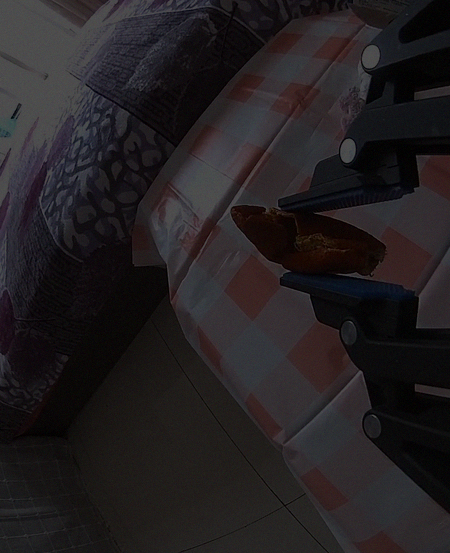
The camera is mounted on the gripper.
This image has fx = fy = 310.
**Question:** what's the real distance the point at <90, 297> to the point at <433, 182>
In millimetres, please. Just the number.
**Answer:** 636

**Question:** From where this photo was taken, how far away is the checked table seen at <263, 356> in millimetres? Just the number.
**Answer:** 326

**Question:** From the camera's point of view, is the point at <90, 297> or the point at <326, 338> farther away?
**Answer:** point at <90, 297>

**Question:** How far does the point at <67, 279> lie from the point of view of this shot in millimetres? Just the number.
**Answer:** 574

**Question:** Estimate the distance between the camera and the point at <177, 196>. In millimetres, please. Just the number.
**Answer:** 456

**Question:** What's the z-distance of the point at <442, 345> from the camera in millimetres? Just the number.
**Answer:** 49

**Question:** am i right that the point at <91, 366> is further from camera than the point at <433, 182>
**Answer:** yes

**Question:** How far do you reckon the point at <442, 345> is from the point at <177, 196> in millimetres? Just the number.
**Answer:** 444

